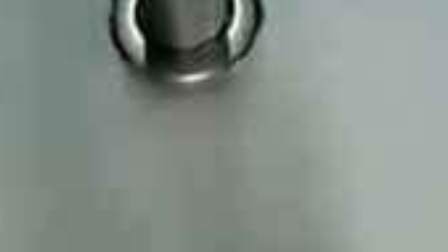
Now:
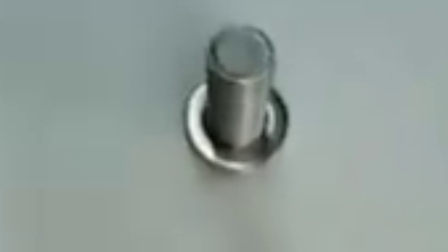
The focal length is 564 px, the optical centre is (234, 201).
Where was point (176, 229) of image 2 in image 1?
[94, 162]
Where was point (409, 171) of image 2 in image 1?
[429, 114]
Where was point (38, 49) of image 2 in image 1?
out of view
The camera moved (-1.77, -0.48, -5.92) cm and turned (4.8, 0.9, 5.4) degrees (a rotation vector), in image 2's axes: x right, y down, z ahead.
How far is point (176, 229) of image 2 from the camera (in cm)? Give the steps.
Same point in image 1: (94, 162)
Lens distortion: small
With the camera's turn undone = (94, 162) rotated by (-4.8, -0.9, -5.4) degrees = (84, 223)
Disparity in x = 84 − 176 = -92 px
Pixels from centre = 84 − 234 = -150 px
Depth = (focal length × move right − pixels from centre × move ahead) / disparity = (564 × (-1.77) − (-150) × (-5.92)) / (-92) = (-998.28 − 888) / (-92) = -1886.28 / (-92) = 20.5 cm
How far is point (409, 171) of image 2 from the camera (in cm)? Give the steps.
Same point in image 1: (429, 114)
Lens distortion: too large to triangulate
Depth ≈ 20.9 cm
